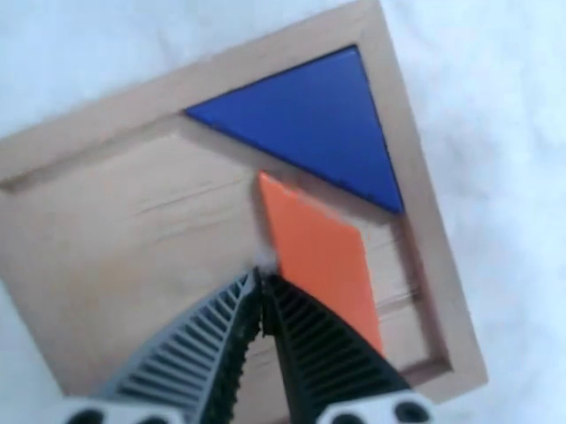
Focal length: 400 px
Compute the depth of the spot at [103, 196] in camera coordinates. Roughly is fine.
115 mm

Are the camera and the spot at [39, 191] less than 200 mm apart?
Yes

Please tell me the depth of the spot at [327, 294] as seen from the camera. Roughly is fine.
119 mm

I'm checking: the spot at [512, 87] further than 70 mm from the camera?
Yes

